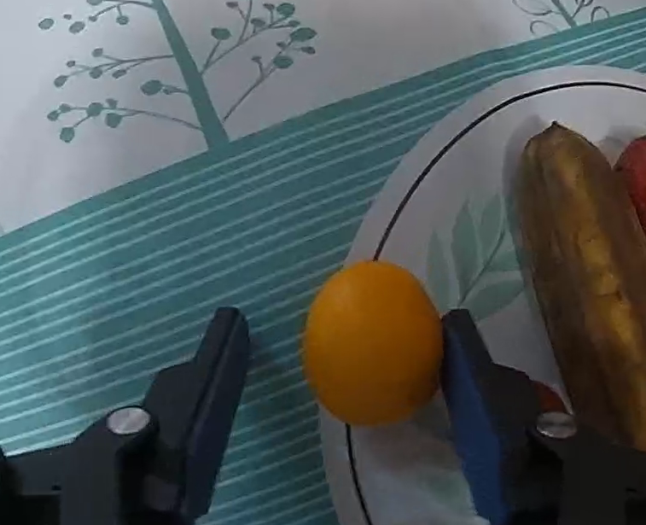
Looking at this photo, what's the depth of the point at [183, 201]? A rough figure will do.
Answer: about 0.14 meters
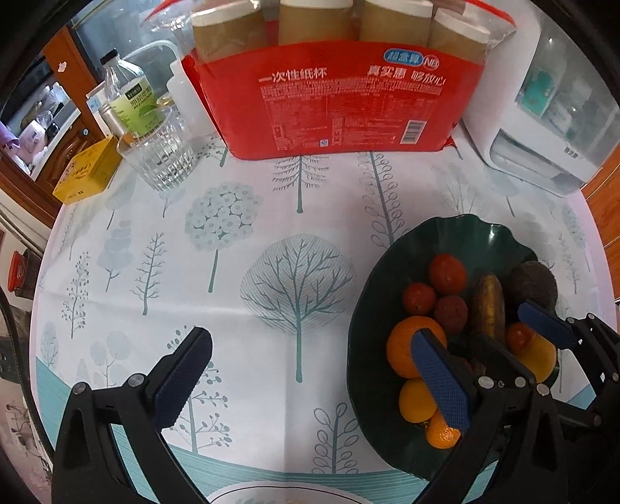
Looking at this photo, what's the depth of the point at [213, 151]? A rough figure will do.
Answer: about 0.28 meters
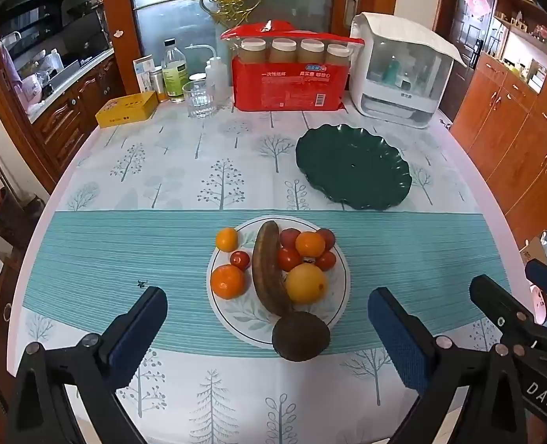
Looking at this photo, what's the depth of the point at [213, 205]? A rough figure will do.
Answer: about 0.40 meters
